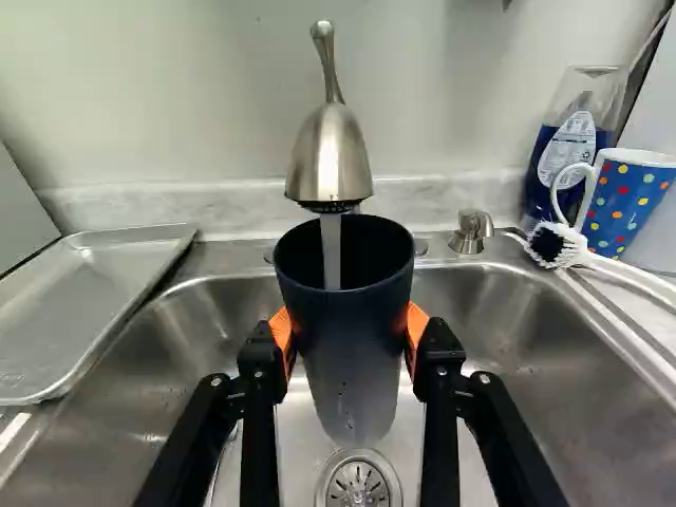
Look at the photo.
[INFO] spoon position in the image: no spoon in this image
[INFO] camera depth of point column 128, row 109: 14.5 inches
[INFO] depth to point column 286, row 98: 14.7 inches
